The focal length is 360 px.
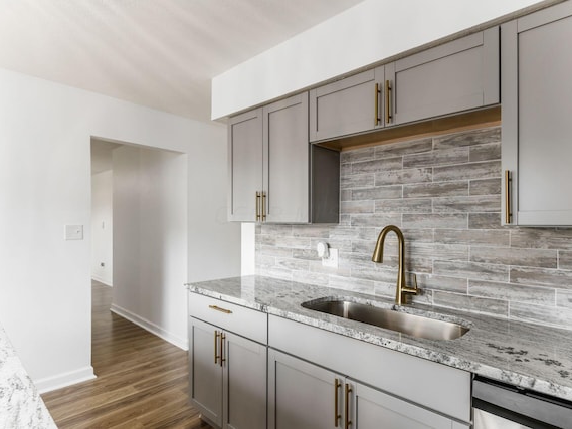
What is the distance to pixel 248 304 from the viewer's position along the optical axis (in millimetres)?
1923

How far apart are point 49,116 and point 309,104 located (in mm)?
2092

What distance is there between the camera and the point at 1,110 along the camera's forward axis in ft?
8.38

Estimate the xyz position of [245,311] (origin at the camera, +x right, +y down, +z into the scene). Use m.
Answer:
(-0.22, 0.53, 1.96)

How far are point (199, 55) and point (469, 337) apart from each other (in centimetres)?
220

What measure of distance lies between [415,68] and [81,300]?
296 cm

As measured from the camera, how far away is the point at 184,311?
3.74 metres

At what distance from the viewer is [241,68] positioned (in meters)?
2.51

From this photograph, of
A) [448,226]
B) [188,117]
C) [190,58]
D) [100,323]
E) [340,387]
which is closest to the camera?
[340,387]

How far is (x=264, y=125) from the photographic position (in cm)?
237

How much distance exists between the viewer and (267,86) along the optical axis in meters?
2.32

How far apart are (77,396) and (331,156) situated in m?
2.56

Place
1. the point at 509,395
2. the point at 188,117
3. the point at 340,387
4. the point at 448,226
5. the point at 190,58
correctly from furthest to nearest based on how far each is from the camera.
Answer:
1. the point at 188,117
2. the point at 190,58
3. the point at 448,226
4. the point at 340,387
5. the point at 509,395

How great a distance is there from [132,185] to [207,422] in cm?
324

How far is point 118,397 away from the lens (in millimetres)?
2669

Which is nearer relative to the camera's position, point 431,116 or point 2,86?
point 431,116

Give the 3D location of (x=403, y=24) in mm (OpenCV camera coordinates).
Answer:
(539, -872, 1668)

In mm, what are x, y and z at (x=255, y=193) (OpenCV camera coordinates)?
(-204, -142, 2424)

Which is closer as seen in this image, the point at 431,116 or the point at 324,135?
the point at 431,116

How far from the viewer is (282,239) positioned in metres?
2.64

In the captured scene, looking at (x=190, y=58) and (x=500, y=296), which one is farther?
(x=190, y=58)

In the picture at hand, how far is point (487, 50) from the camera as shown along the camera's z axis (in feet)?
4.72

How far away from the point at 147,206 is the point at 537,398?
4.16 metres
